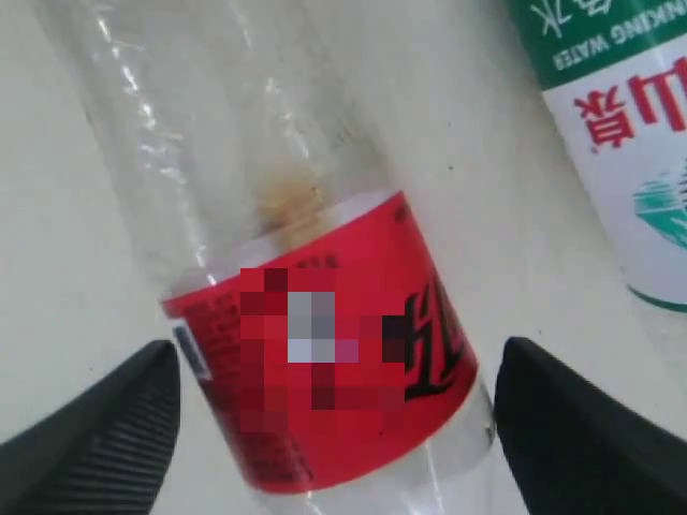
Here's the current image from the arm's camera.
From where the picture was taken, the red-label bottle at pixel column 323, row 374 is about 10.0 cm away.
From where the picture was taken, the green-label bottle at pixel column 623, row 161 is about 10.7 cm away.
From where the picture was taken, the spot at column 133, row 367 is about 10.0 cm away.
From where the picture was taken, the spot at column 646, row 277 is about 11.8 cm away.
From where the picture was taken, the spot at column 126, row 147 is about 16.0 cm away.
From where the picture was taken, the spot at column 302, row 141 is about 15.5 cm away.
